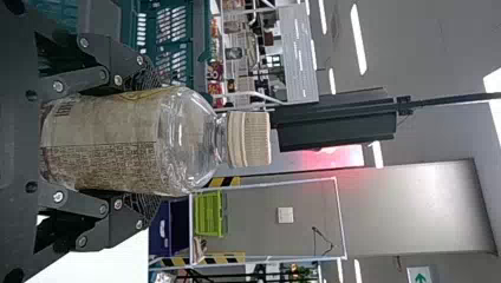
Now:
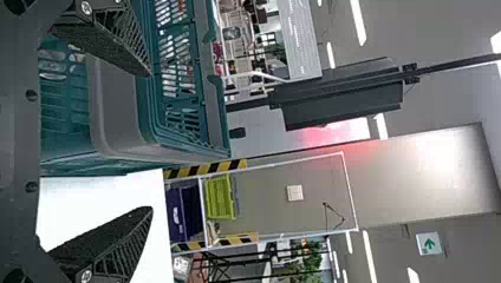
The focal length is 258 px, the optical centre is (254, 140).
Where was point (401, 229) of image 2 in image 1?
[392, 261]
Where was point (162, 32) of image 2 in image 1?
[161, 48]
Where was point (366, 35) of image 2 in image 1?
[367, 66]
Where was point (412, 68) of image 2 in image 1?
[406, 101]
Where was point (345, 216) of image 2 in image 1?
[334, 243]
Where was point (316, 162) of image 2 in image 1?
[308, 185]
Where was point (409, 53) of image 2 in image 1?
[407, 86]
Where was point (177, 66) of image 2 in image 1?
[172, 81]
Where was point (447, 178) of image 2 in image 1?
[438, 212]
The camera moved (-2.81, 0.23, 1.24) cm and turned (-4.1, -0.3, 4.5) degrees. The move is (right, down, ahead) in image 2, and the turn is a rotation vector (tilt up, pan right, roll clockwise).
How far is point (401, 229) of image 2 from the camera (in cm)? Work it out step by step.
Same point in image 1: (392, 261)
Lens distortion: small
Corrected for the turn = (392, 261) rotated by (4.1, 0.3, -4.5) degrees = (398, 229)
Disparity in x = 398 - 401 = -3 px, too small to triangulate
Depth by eye: about 312.0 cm
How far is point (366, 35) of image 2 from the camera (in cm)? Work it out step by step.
Same point in image 1: (367, 66)
Lens distortion: small
Corrected for the turn = (367, 66) rotated by (4.1, 0.3, -4.5) degrees = (364, 36)
Disparity in x = 364 - 366 = -2 px, too small to triangulate
Depth by eye: about 400.8 cm
